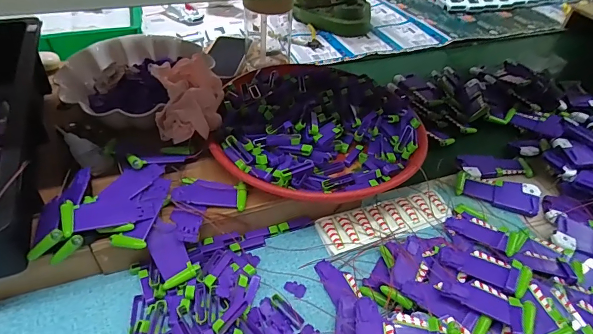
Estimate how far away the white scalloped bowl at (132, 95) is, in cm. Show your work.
Opposite edges: (53, 80), (202, 49)
Real size ≈ 23.5 cm
Size in the image = √((202 - 53)² + (80 - 49)²) = 152 px
Focal length ≈ 380 px
Distance = focal length × real size / size in the image = 380 × 23.5 / 152 = 58.8 cm
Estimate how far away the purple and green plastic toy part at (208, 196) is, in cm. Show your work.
Opposite edges: (172, 191), (246, 201)
Real size ≈ 9.3 cm
Size in the image = √((246 - 172)² + (201 - 191)²) = 75 px
Distance = focal length × real size / size in the image = 380 × 9.3 / 75 = 47.1 cm
